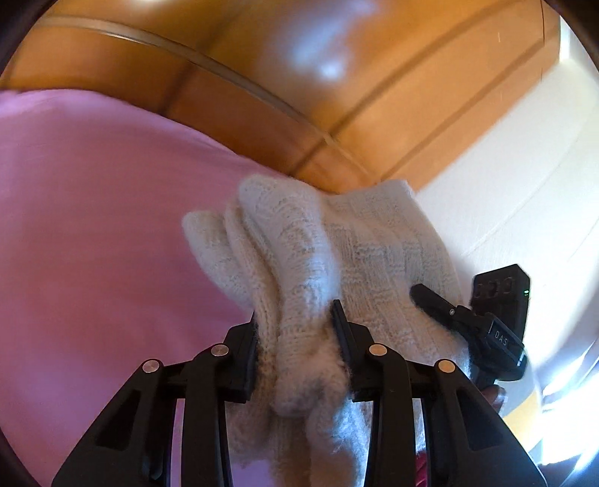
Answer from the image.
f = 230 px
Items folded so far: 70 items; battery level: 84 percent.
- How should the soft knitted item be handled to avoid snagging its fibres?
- Grip it gently, without dragging.
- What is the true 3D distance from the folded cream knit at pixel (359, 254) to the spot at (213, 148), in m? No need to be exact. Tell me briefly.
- Just about 0.39 m.
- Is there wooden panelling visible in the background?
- Yes, there is.
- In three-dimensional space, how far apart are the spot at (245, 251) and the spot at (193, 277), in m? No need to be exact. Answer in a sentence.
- I get 0.13 m.
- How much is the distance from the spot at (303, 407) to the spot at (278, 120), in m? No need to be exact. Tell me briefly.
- Roughly 0.51 m in a straight line.
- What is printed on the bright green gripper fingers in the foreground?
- The foreground gripper fingers are black, not green.
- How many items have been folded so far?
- A total of 70 items have been folded so far.
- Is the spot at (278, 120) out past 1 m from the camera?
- nope
